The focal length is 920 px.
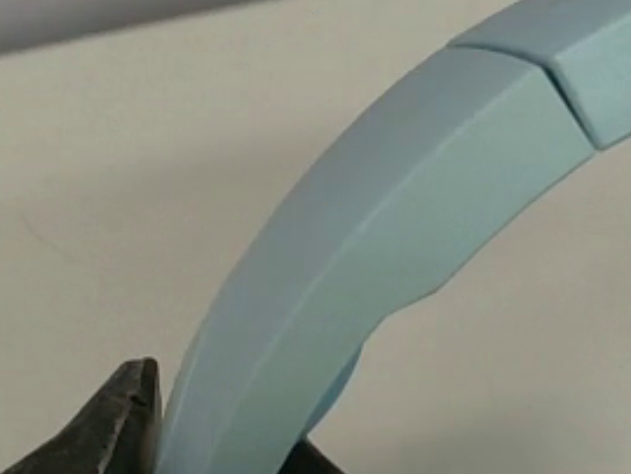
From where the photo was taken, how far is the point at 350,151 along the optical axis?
9.0cm

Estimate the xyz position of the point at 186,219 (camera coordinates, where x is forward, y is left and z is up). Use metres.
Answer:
(0.460, 0.065, 0.008)

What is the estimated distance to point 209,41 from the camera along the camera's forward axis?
498 mm

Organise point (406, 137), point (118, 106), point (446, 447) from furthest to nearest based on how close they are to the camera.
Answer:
point (118, 106) → point (446, 447) → point (406, 137)

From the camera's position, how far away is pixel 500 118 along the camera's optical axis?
81 millimetres

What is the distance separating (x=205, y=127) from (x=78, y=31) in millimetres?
103

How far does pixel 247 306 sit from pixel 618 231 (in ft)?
1.258

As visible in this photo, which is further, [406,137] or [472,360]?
[472,360]

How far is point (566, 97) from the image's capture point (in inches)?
3.22

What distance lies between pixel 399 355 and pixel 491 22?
34.6cm

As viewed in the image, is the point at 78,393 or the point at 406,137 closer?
the point at 406,137

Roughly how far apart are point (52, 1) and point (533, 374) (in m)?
0.312

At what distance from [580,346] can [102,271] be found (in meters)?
0.230

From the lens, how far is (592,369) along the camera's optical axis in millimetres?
420

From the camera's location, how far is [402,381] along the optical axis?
423 mm

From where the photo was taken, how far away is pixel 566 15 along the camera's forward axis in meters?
0.084

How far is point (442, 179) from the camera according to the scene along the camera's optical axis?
0.082m

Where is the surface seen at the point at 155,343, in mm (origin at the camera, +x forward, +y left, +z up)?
(437, 77, -52)

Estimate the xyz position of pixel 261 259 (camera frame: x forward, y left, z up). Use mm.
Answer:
(91, 5, -2)

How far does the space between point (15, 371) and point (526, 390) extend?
24.1 cm

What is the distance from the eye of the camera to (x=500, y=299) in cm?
43.5

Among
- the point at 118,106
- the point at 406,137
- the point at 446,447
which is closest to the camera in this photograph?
the point at 406,137

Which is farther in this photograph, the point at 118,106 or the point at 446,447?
the point at 118,106
